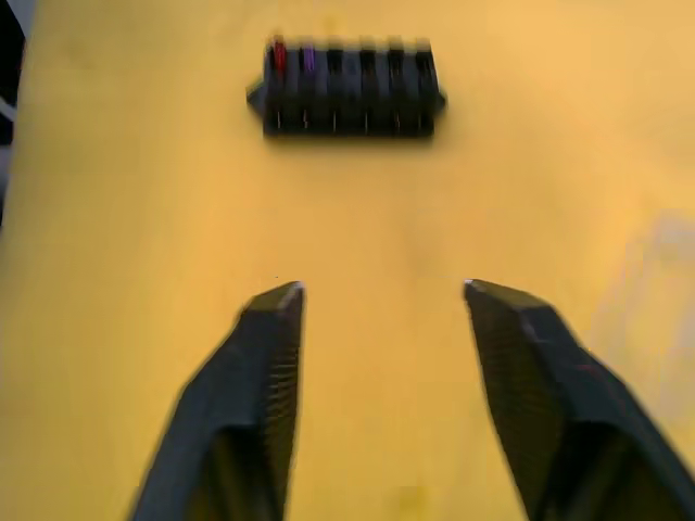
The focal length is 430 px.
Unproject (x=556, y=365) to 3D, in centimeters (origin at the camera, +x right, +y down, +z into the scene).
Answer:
(3.1, 1.6, 6.2)

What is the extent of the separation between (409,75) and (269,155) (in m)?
0.084

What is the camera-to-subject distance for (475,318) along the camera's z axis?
0.315 feet

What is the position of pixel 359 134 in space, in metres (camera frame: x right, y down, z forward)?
(0.007, -0.066, 0.221)

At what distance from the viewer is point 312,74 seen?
0.210 meters

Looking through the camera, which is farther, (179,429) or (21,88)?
(21,88)

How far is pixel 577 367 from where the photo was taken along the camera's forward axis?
6.2 cm

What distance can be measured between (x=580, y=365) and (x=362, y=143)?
0.609 ft

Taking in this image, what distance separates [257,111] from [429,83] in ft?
0.292

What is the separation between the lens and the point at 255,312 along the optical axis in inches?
2.92

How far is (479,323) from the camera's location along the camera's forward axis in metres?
0.093

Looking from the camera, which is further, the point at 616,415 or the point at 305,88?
the point at 305,88

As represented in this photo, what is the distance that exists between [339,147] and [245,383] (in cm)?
18.5

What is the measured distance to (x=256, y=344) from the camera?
67 millimetres

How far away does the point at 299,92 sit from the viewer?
20.7cm

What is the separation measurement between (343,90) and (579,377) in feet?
0.599

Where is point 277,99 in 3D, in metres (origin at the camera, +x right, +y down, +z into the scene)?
(-0.034, -0.079, 0.207)

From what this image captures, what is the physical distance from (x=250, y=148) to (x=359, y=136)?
59 mm

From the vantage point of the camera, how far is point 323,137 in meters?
0.227

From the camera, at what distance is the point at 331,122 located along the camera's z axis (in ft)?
0.708

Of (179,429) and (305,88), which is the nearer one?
(179,429)
